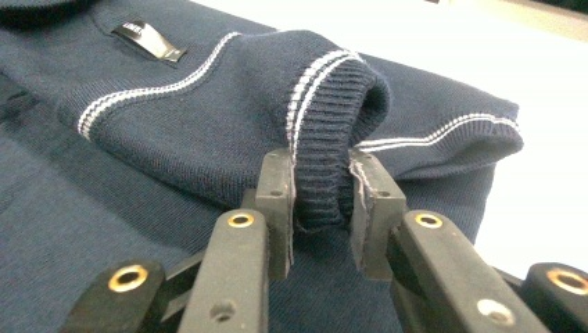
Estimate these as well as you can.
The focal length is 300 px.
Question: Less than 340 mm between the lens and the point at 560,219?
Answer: yes

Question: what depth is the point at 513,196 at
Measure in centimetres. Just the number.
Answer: 18.1

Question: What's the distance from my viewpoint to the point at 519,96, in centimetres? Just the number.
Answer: 25.0

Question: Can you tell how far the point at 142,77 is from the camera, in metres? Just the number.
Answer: 0.179

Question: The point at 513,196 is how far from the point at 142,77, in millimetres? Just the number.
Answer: 235

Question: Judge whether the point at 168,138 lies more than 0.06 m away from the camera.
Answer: yes

